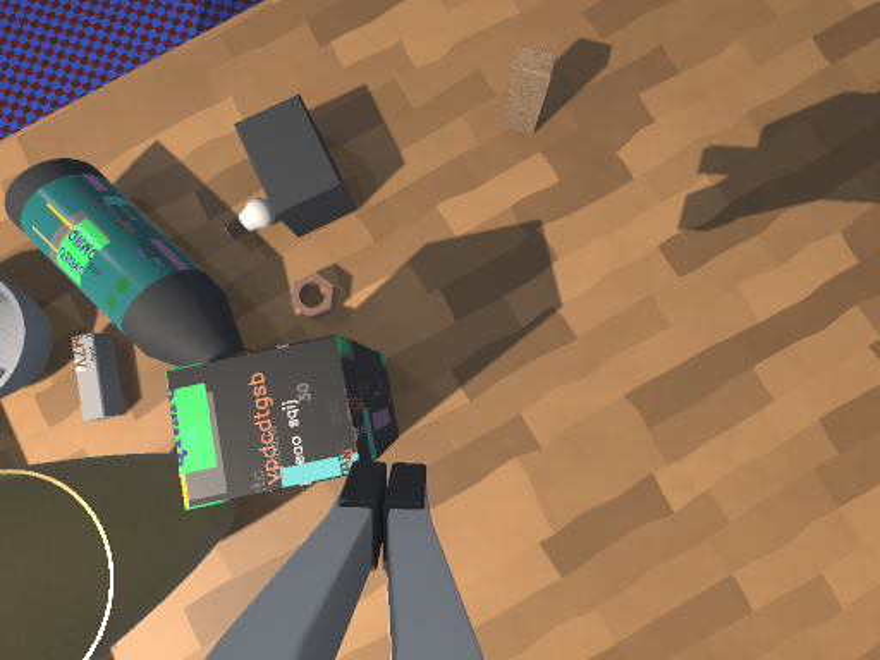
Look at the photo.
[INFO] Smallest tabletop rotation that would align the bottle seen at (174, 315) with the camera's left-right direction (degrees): 43
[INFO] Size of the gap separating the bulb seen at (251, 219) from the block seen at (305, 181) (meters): 0.005
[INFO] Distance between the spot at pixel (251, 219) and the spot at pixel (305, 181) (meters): 0.054
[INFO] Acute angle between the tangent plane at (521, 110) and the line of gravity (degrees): 0
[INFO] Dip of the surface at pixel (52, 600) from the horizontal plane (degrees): 85
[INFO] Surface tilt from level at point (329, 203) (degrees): 90
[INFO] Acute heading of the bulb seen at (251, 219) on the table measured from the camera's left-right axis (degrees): 34
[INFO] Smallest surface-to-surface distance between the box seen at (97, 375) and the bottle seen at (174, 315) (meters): 0.021
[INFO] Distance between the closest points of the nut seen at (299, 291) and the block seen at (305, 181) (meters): 0.031
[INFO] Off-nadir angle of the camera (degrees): 7
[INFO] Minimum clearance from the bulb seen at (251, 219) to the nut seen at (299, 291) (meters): 0.044
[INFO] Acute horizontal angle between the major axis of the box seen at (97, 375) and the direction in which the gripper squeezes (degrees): 74
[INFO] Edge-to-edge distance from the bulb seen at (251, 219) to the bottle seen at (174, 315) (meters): 0.028
